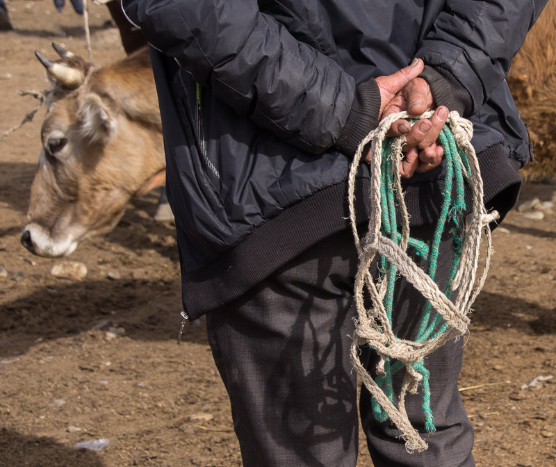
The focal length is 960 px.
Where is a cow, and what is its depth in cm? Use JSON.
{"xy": [92, 150], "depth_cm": 244.0}
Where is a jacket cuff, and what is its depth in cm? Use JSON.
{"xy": [360, 117], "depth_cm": 117.9}
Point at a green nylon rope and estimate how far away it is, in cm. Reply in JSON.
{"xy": [426, 252], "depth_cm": 121.9}
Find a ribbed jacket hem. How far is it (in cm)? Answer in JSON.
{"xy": [326, 224], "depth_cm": 119.4}
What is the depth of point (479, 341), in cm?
231.6
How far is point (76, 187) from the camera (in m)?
2.480
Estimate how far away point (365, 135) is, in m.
1.179
